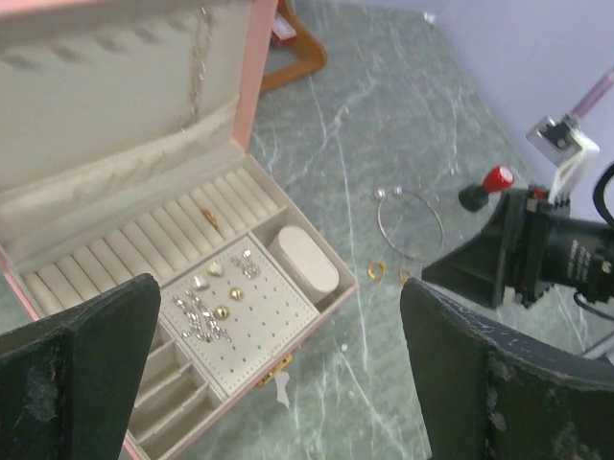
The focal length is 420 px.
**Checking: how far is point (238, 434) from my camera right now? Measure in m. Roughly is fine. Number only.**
0.36

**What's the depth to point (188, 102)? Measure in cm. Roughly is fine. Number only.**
33

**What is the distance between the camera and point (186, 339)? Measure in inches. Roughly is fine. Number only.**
12

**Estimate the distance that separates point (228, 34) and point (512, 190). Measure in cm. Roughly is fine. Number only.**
25

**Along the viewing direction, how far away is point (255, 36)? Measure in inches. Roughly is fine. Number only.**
13

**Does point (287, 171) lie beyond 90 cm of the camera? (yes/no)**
No

